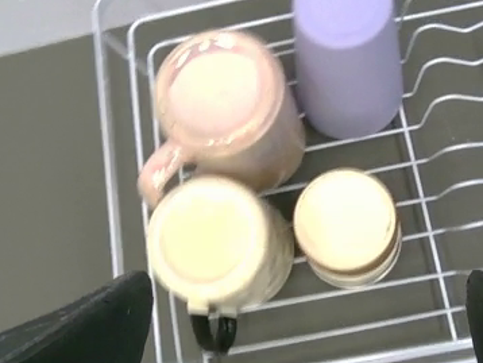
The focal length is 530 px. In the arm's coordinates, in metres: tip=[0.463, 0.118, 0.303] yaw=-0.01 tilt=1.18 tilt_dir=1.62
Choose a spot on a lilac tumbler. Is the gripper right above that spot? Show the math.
Lilac tumbler: at (346, 39)
Where the gripper would land: (354, 340)
Offset right in the image ≈ 0.004 m
Offset up in the image ≈ 0.162 m
Image right, in the arm's axes = (cos(yaw), sin(yaw)) = (cos(-0.01), sin(-0.01)) = (1.000, -0.010)
Image up, in the arm's axes = (-sin(yaw), cos(yaw)) = (0.010, 1.000)
Move = offset right * image right + offset up * image up = 0.004 * (1.000, -0.010) + 0.162 * (0.010, 1.000) = (0.006, 0.162) m
Target = tip + move = (0.463, 0.118) + (0.006, 0.162) = (0.469, 0.280) m
Distance to move = sqrt(0.006^2 + 0.162^2) = 0.162 m
Lined up (within 0.02 m)? 0.162 >= 0.02, so no
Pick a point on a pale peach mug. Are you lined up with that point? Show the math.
Pale peach mug: at (223, 100)
Where the gripper would land: (354, 340)
Offset right in the image ≈ -0.071 m
Offset up in the image ≈ 0.134 m
Image right, in the arm's axes = (cos(yaw), sin(yaw)) = (cos(-0.01), sin(-0.01)) = (1.000, -0.010)
Image up, in the arm's axes = (-sin(yaw), cos(yaw)) = (0.010, 1.000)
Move = offset right * image right + offset up * image up = -0.071 * (1.000, -0.010) + 0.134 * (0.010, 1.000) = (-0.070, 0.135) m
Target = tip + move = (0.463, 0.118) + (-0.070, 0.135) = (0.393, 0.253) m
Distance to move = sqrt((-0.070)^2 + 0.135^2) = 0.152 m
Lined up (within 0.02 m)? 0.152 >= 0.02, so no
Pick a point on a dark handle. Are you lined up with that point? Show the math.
Dark handle: at (217, 340)
Where the gripper would land: (354, 340)
Offset right in the image ≈ -0.092 m
Offset up in the image ≈ -0.004 m
Image right, in the arm's axes = (cos(yaw), sin(yaw)) = (cos(-0.01), sin(-0.01)) = (1.000, -0.010)
Image up, in the arm's axes = (-sin(yaw), cos(yaw)) = (0.010, 1.000)
Move = offset right * image right + offset up * image up = -0.092 * (1.000, -0.010) + (-0.004) * (0.010, 1.000) = (-0.092, -0.003) m
Target = tip + move = (0.463, 0.118) + (-0.092, -0.003) = (0.371, 0.115) m
Distance to move = sqrt((-0.092)^2 + (-0.003)^2) = 0.092 m
Lined up (within 0.02 m)? 0.092 >= 0.02, so no
